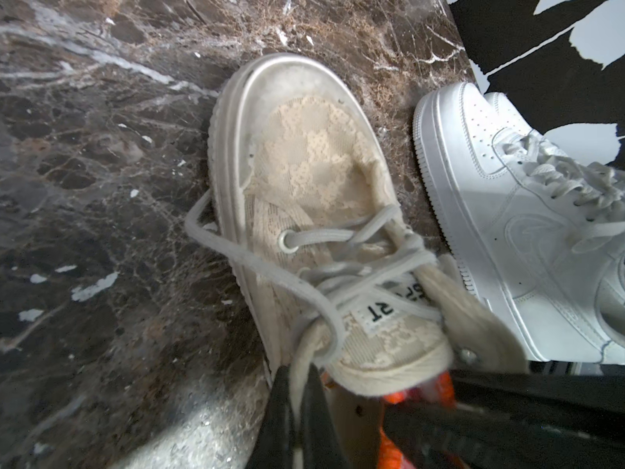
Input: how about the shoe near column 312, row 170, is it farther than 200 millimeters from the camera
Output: No.
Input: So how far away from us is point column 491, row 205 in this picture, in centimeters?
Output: Point column 491, row 205 sits about 26.1 centimeters away.
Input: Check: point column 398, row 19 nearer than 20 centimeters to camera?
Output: No.
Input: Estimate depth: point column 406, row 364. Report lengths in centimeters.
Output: Looks like 9.5 centimeters.
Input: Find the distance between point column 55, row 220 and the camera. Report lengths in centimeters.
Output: It's 10.5 centimeters away.
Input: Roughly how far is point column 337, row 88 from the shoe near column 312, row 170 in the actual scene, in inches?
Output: roughly 1.6 inches
